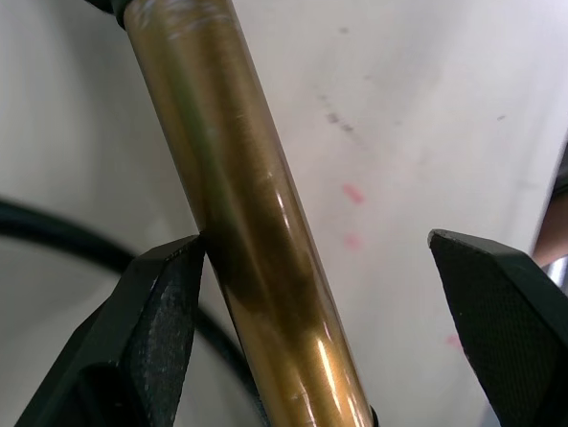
(1) What's the distance to the spot at pixel [526, 336] from the camera position (millimeters)? Leave out the unit.
Solution: 64
(2) Depth reading at the barrel near [255, 248] (millimeters)? Leave out the unit.
Solution: 91
(3) The barrel near [255, 248] and the spot at pixel [333, 170]: distance (millimeters)? Leave out the unit.
Solution: 65
(4) What's the depth of the spot at pixel [333, 170] in this frame (millimeters)? Leave out the unit.
Solution: 145
